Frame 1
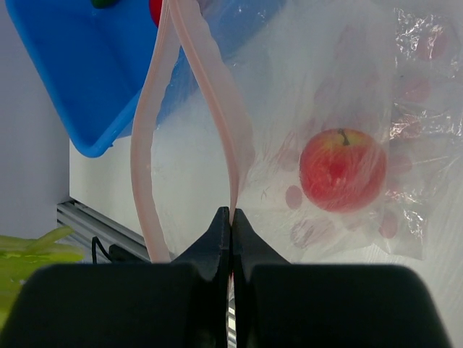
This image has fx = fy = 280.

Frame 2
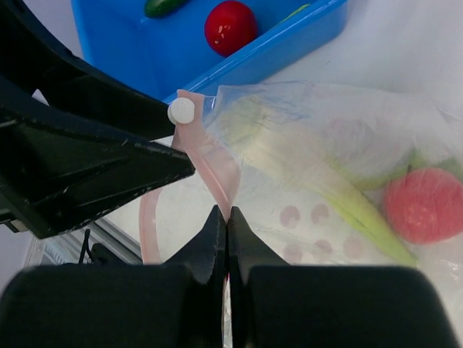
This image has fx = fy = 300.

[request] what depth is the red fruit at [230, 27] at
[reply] It's roughly 16.4in from the lens.
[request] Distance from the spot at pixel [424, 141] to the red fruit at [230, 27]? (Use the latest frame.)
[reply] Roughly 11.4in in a straight line.
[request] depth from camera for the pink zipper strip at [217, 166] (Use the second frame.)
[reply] Estimated at 6.3in.
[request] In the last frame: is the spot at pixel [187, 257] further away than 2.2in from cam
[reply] yes
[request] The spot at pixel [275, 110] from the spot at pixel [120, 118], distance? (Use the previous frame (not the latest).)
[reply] Estimated: 7.7in.
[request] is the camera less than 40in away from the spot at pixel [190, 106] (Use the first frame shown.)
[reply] yes
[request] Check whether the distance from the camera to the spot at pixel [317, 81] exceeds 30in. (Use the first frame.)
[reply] no
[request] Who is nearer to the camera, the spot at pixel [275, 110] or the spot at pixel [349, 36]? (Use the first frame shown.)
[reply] The spot at pixel [349, 36].
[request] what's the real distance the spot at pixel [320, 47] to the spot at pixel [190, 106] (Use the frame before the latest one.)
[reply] Straight line: 8.2in.
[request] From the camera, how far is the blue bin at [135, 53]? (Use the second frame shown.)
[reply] Somewhere near 21.7in.
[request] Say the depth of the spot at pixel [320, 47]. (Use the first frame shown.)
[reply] Maybe 13.1in.
